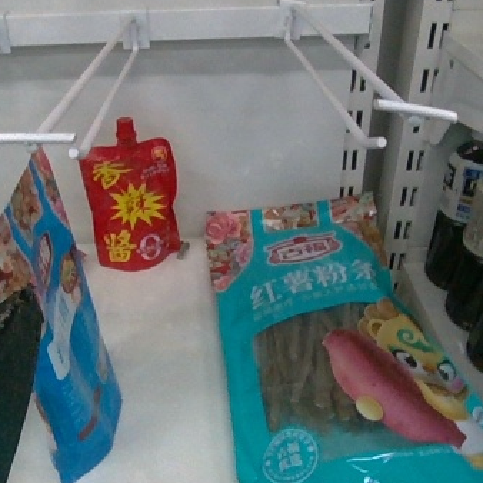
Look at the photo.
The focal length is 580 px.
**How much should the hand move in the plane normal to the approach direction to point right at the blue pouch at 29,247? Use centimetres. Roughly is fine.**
left 13, then down 15

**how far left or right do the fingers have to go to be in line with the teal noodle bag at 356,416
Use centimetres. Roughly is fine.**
right 9

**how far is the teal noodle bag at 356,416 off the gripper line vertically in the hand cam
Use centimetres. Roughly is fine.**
down 29

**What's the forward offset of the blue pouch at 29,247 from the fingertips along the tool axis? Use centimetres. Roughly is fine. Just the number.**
22

